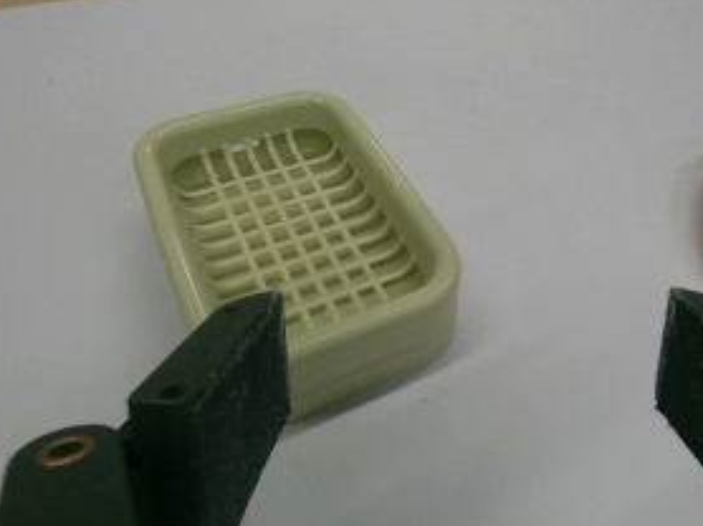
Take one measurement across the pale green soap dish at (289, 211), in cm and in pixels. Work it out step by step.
Physical span: about 8.3 cm
Opposite edges: (181, 292), (413, 192)
Span in pixels = sqrt((413 - 181)^2 + (292 - 192)^2) = 253 px
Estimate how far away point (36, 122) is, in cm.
25.5
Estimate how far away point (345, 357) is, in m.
0.163
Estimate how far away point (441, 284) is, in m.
0.169
